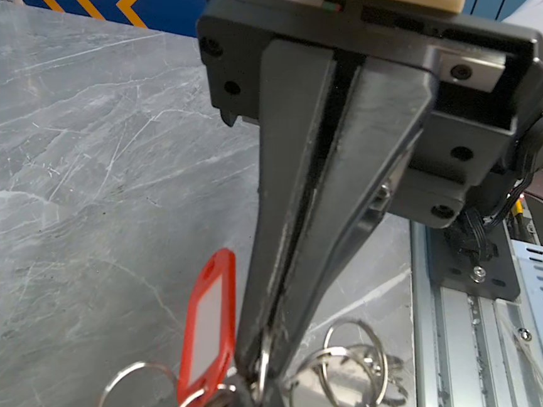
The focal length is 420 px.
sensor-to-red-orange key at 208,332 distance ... 111 mm
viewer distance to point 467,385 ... 308 mm
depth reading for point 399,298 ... 349 mm
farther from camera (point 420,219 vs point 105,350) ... point 105,350
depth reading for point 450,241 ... 385 mm
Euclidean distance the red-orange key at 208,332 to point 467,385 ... 262 mm
